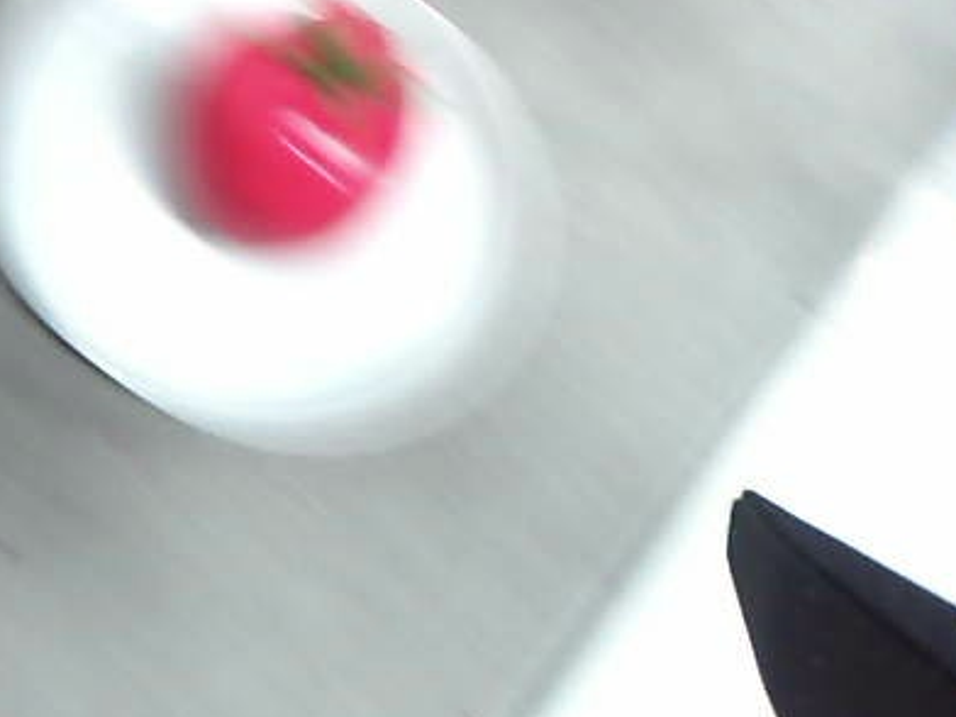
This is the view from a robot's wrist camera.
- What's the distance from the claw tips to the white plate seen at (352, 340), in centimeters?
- 24.3 centimeters
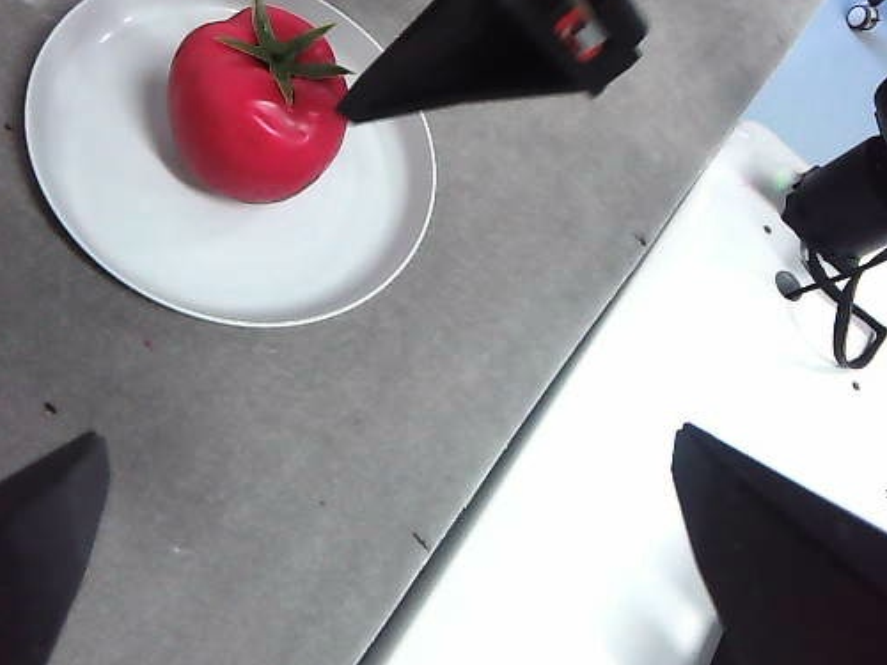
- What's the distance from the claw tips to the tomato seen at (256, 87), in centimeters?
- 23.1 centimeters
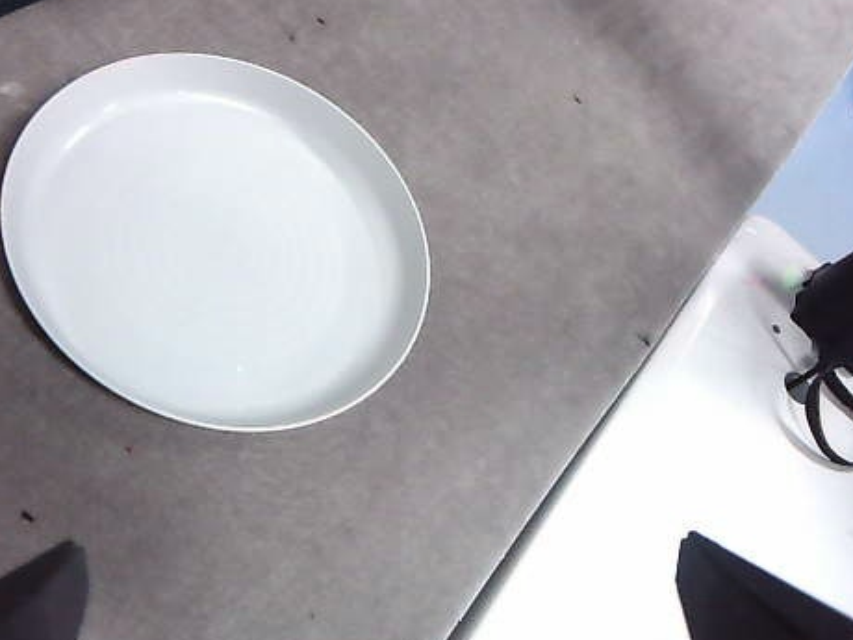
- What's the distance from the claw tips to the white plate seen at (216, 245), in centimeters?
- 28.2 centimeters
